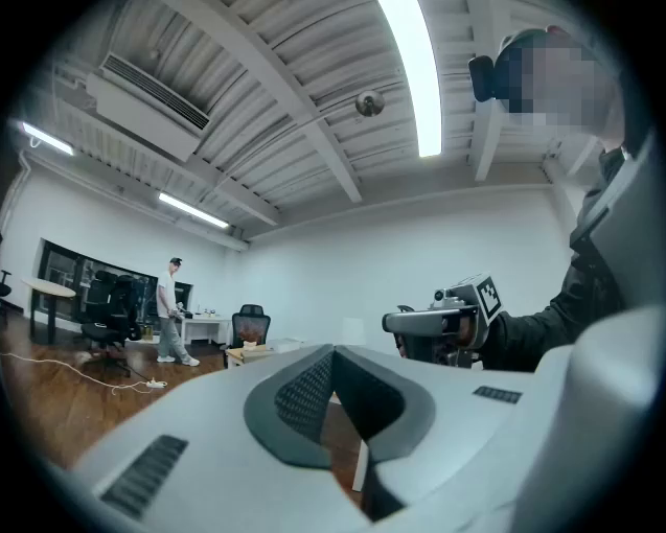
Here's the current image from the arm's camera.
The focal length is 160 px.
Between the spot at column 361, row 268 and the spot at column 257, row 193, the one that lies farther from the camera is the spot at column 257, row 193.
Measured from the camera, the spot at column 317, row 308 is 2.3 metres away.
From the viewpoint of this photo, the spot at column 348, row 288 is 2.1 metres away.
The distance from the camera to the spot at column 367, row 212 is 2.2 metres.
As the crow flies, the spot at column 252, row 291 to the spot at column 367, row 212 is 2.6 metres.
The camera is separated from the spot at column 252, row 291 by 3.0 metres.
